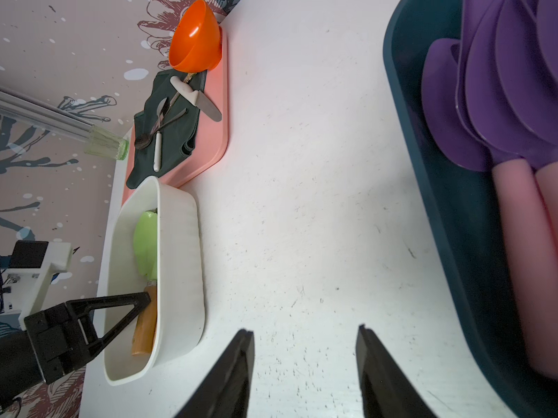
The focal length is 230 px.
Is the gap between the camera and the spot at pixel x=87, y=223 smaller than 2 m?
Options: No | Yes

Yes

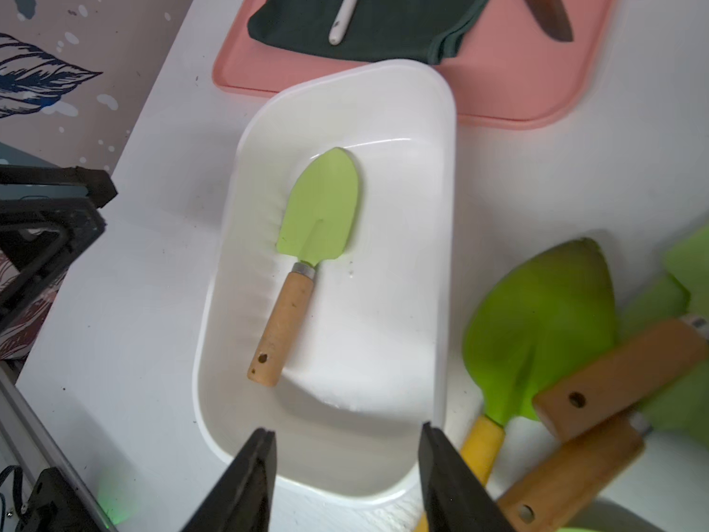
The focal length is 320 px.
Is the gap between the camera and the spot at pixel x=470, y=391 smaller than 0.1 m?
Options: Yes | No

No

